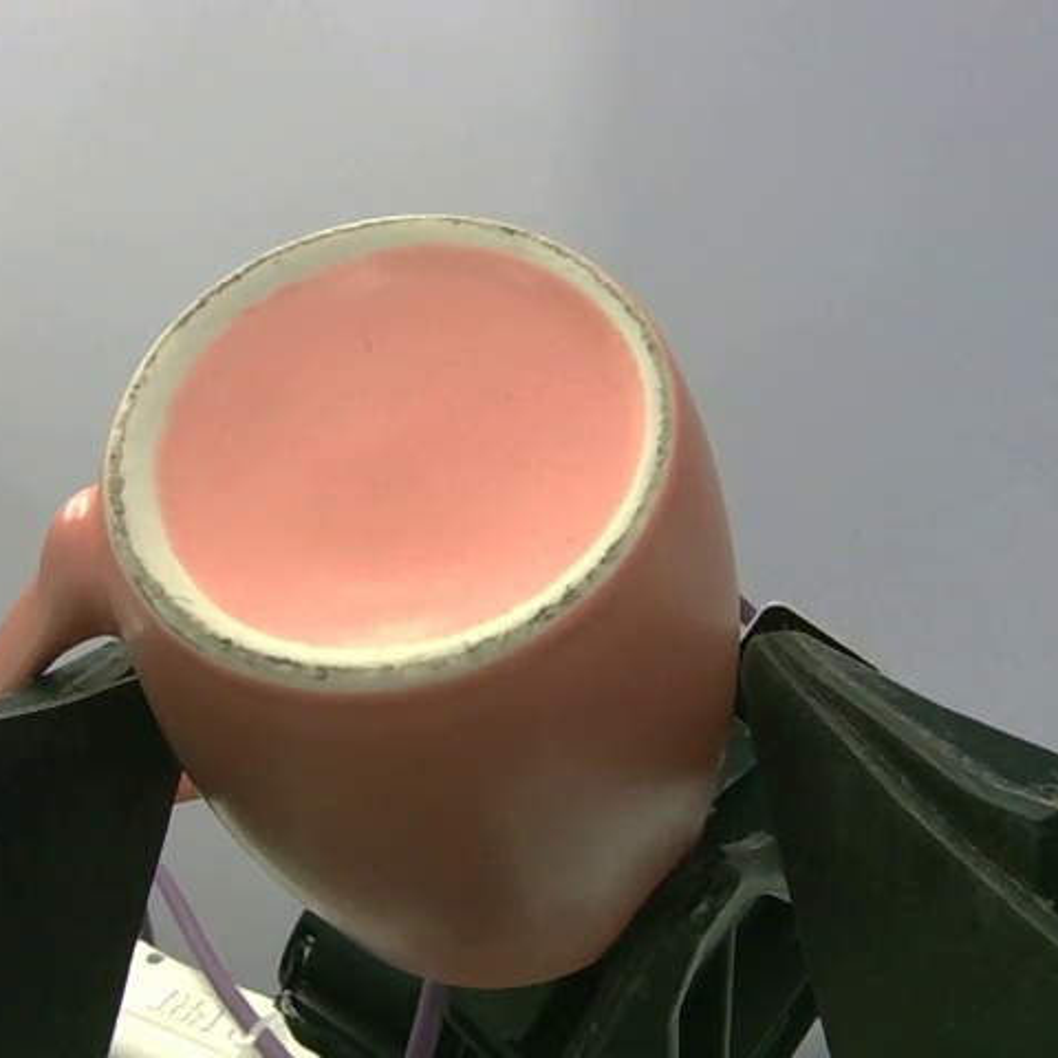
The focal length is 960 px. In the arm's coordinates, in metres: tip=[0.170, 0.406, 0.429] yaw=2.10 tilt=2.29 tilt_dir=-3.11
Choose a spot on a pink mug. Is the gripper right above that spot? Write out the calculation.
Pink mug: at (389, 545)
Where the gripper would land: (642, 962)
Error right in the picture ≈ 0.002 m
Error up in the picture ≈ -0.053 m (measured parallel to the ground, though from here the point appears above the landing spot)
Picture right, in the arm's axes = (cos(yaw), sin(yaw)) = (cos(2.10), sin(2.10)) = (-0.505, 0.863)
Picture up, in the arm's axes = (-sin(yaw), cos(yaw)) = (-0.863, -0.505)
Move = error right * picture right + error up * picture up = 0.002 * (-0.505, 0.863) + (-0.053) * (-0.863, -0.505) = (0.045, 0.028) m
New position = tip + move = (0.170, 0.406) + (0.045, 0.028) = (0.215, 0.434) m
Length of the move = sqrt(0.045^2 + 0.028^2) = 0.053 m
Lined up (within 0.02 m)? 0.053 >= 0.02, so no
